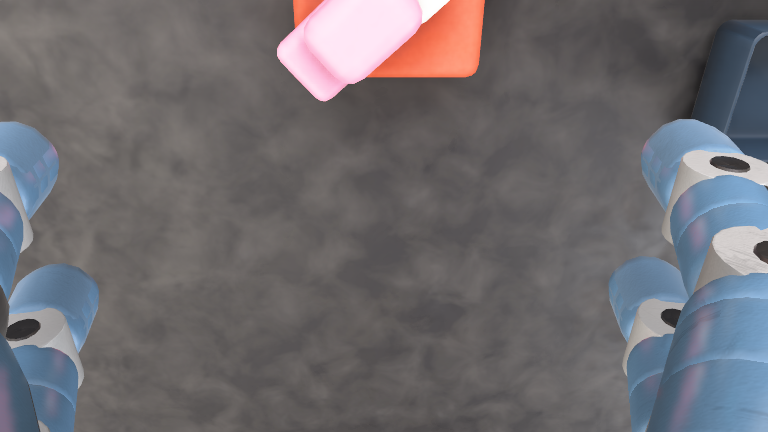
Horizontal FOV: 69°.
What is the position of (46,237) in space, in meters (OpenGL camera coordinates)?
(-0.305, -0.019, -0.503)

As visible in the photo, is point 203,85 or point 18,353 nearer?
point 18,353

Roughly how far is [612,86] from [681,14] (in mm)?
70

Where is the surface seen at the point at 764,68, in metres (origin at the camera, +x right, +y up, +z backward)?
(0.306, 0.119, -0.448)

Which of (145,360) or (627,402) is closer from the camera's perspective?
(145,360)

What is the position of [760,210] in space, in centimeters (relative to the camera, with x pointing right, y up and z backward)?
(5.9, 0.1, -8.7)

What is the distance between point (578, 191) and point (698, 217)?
0.426 metres

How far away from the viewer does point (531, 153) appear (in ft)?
1.575

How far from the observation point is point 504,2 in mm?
419

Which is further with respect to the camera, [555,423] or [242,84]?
[555,423]

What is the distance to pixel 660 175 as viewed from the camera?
0.117 m

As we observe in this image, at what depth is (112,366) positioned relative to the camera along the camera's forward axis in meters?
0.580

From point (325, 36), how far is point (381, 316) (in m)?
0.310

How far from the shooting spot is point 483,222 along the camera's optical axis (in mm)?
512

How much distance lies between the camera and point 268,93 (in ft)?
1.464

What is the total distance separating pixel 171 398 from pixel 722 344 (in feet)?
2.080

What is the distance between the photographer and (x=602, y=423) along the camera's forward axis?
65.0cm

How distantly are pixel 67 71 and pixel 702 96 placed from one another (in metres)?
0.503

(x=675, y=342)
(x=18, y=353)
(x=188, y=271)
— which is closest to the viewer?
(x=675, y=342)

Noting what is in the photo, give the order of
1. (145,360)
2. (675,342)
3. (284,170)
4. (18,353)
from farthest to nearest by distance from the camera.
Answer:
(145,360) → (284,170) → (18,353) → (675,342)

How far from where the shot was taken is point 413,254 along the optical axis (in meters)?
0.526

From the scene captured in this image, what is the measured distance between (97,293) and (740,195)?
142mm

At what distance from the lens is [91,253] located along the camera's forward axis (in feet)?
1.682
